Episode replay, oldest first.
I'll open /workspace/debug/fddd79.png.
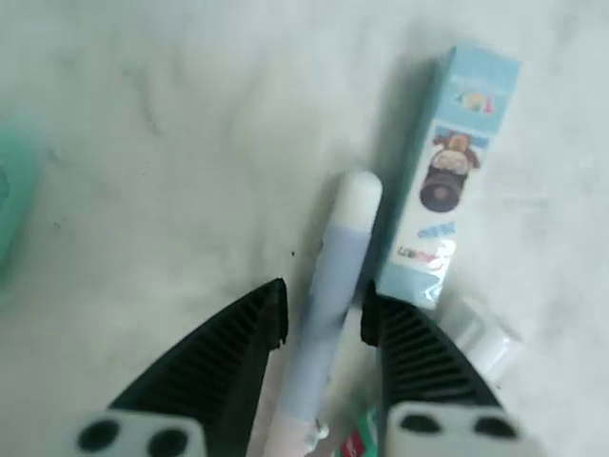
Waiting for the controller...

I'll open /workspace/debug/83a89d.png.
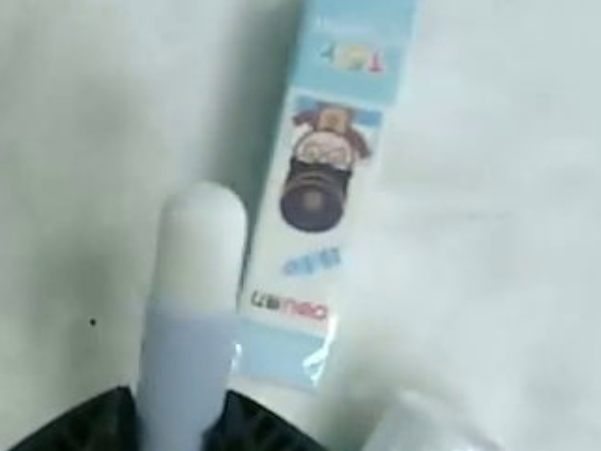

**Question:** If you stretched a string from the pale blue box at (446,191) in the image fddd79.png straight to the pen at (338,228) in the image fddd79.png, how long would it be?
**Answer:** 0.03 m

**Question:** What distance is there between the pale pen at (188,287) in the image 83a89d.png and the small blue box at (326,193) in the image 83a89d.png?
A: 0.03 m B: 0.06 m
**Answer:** A

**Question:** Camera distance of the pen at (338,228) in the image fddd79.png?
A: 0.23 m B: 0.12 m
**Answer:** B

